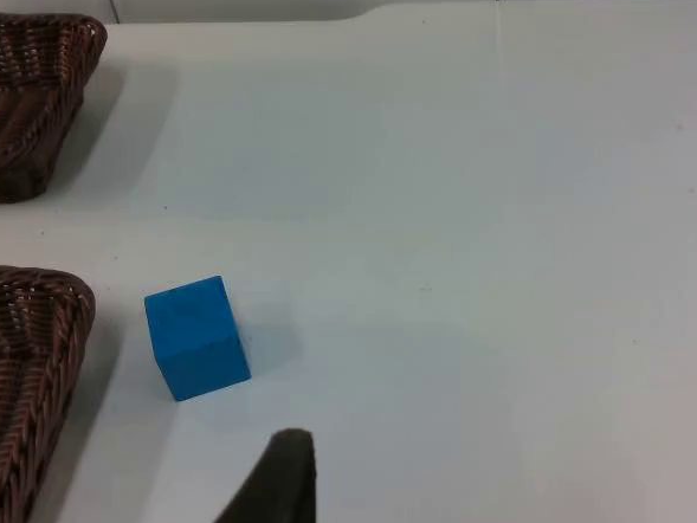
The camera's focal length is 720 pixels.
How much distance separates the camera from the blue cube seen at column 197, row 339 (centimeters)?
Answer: 41.6 centimeters.
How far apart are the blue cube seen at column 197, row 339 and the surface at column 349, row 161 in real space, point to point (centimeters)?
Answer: 22.6 centimeters.
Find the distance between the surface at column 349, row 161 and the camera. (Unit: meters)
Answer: 0.582 meters.
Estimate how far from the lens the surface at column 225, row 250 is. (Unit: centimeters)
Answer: 52.6 centimeters.
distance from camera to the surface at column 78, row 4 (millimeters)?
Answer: 765 millimeters.
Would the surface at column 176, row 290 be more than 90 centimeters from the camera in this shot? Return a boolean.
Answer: False
